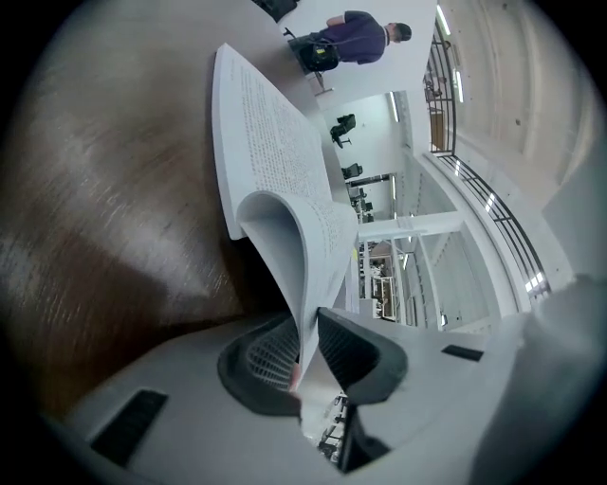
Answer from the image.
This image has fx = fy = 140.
Next, the distance between the surface at (430, 202) and the surface at (294, 319). Report lengths in feet.

15.0

Can you tell me which is farther away, the surface at (377, 228) or the surface at (402, 306)?

surface at (377, 228)

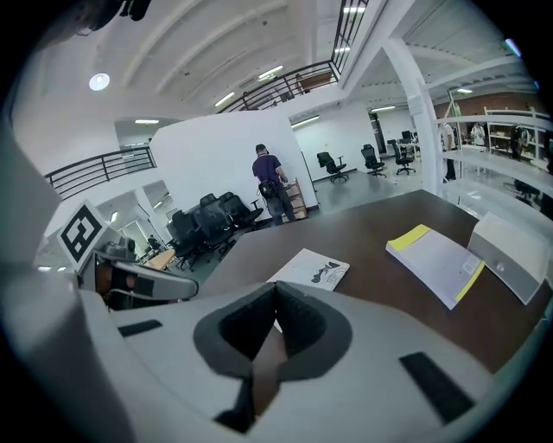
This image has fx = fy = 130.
Next, the distance between the surface at (246, 195) and the surface at (284, 163). Report lengths in feet.

3.5

Can you tell me which is farther away, the surface at (246, 195) or the surface at (284, 163)?

surface at (246, 195)

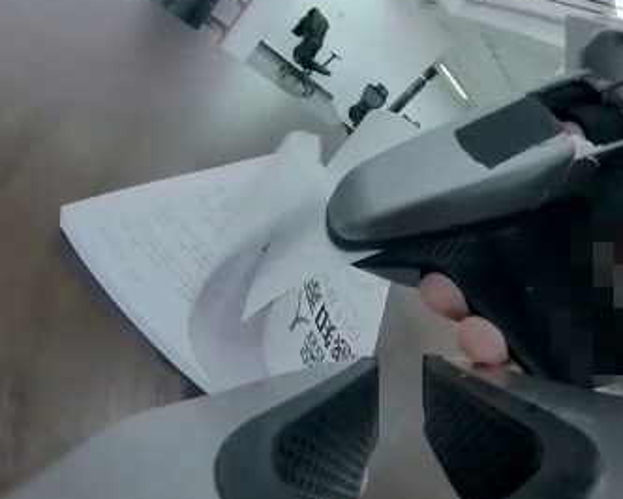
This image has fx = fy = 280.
Next, the distance between the surface at (473, 381) and the surface at (385, 447). Report lengths in feet.

0.4

Can you tell me which is farther away, the surface at (385, 447) or the surface at (486, 141)?

surface at (385, 447)

